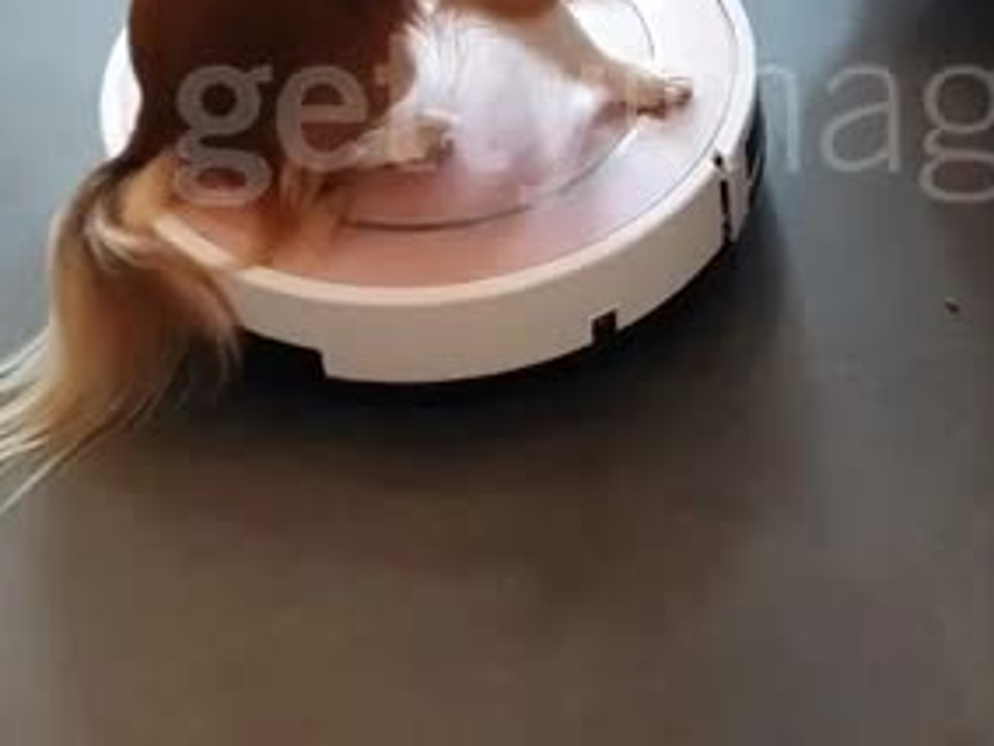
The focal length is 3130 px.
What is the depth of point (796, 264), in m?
1.69
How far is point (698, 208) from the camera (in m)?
1.61
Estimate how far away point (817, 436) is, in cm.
160.2
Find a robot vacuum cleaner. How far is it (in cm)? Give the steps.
Pixel: (516, 194)
Endpoints: (243, 320), (754, 75)
Apparent span = √((754 − 243)² + (320 − 75)²) = 567 px
Real span ≈ 29.0 cm
Depth = focal length × real span / apparent span = 3130 × 29.0 / 567 = 160.1 cm
